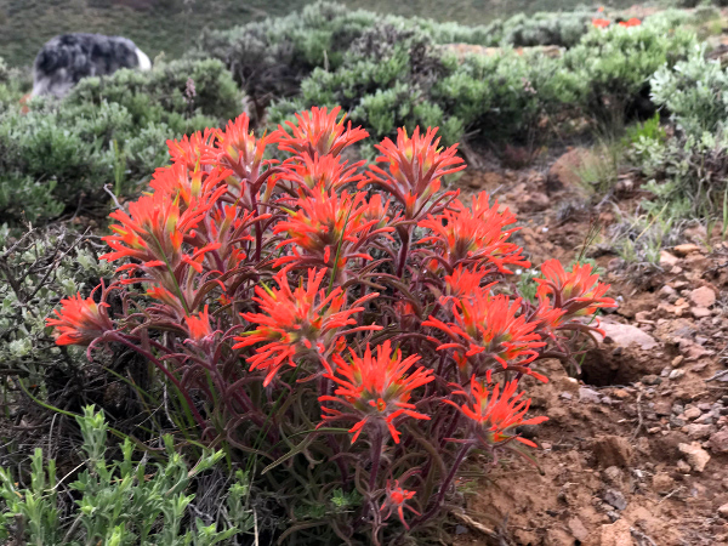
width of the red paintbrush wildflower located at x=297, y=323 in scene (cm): 7.3
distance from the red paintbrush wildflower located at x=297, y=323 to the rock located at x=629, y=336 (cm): 34.8
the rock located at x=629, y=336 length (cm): 4.7
